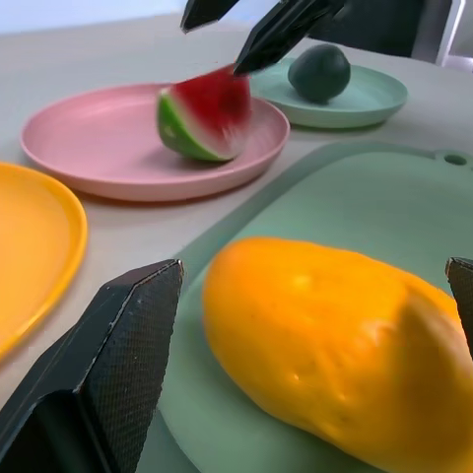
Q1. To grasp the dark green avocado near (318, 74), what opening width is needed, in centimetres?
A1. 5.6 centimetres or so.

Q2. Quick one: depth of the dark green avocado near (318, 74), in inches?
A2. Depth: 14.6 inches.

